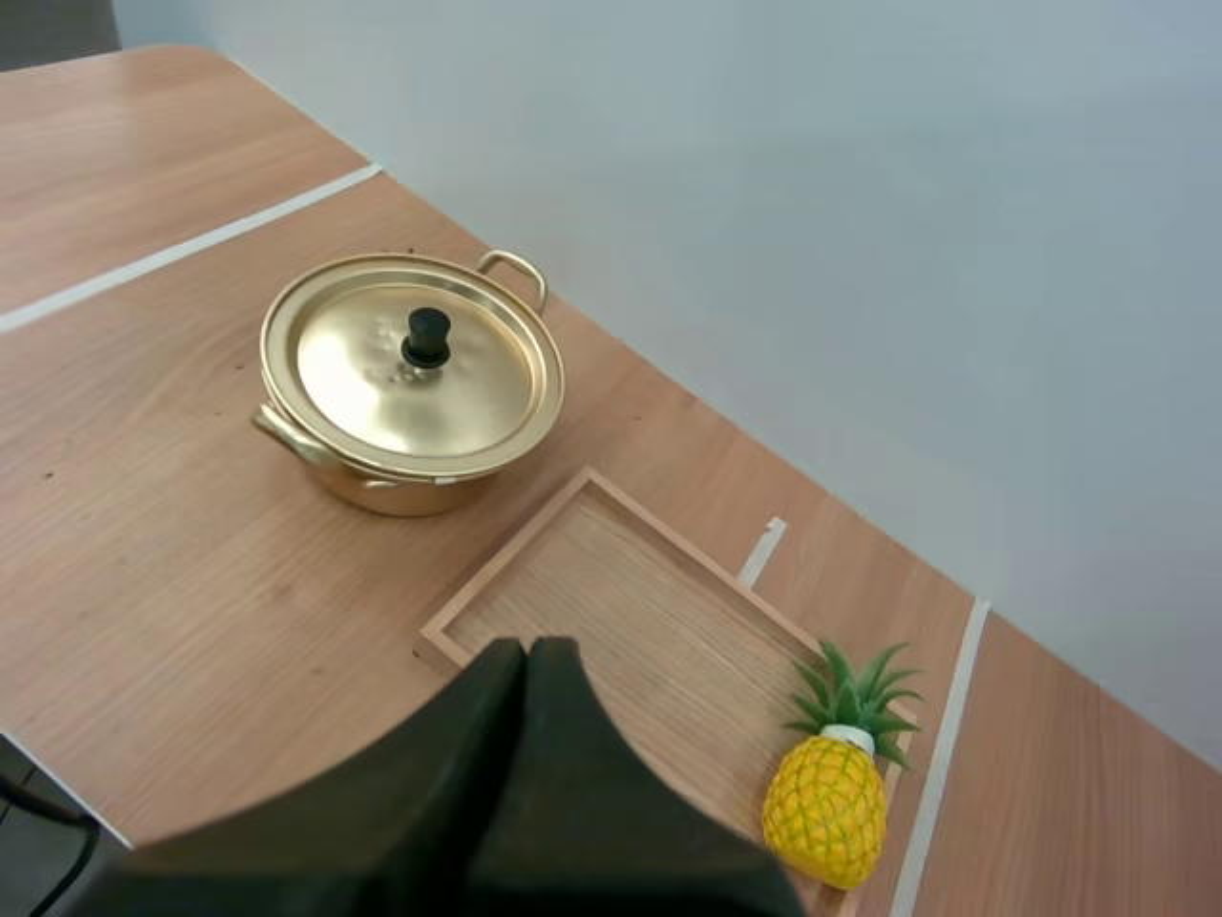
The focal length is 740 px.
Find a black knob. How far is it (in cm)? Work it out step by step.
Pixel: (424, 339)
Endpoints: (425, 308), (425, 369)
Span in the image = 369 - 308 = 61 px
Physical span ≈ 3.4 cm
Distance from the camera = focal length * physical span / span in the image = 740 * 3.4 / 61 = 41.2 cm
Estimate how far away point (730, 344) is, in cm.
55.4
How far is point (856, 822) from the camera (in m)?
0.35
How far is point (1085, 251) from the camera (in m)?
0.40
